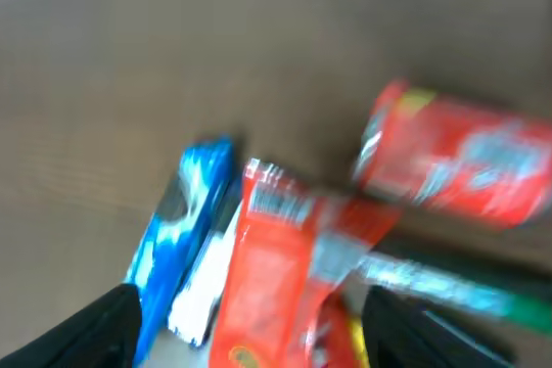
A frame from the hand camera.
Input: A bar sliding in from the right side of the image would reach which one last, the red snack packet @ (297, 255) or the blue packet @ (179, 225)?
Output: The blue packet
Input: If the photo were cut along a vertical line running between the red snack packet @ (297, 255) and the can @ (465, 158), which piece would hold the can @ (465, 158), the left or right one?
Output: Right
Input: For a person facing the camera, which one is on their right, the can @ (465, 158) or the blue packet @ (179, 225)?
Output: The blue packet
